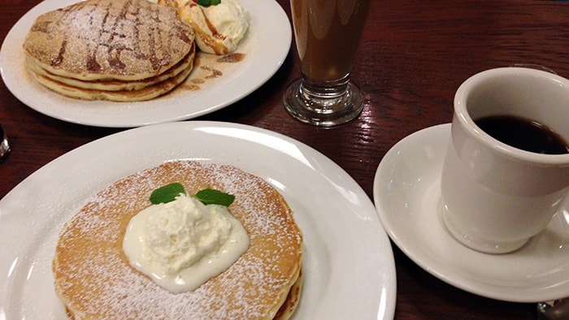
* **true-size winner the pancake at pixel (112, 86) vs the mint leaf garnish at pixel (215, 197):** the pancake
* **the whipped cream dollop at pixel (183, 242) aperture needed:** 6.9 centimetres
* **the green mint sprig at pixel (201, 195) len:** 4.8 centimetres
* **longest side of the glass base:** 6.2 centimetres
* **the pancake at pixel (112, 86) compared to the green mint sprig at pixel (201, 195), nearer:** the green mint sprig
